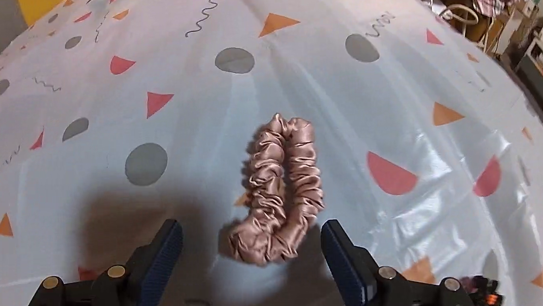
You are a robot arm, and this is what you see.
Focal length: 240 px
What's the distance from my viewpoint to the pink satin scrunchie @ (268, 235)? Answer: Approx. 11.2cm.
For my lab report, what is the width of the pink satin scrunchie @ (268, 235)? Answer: Approx. 4.1cm.
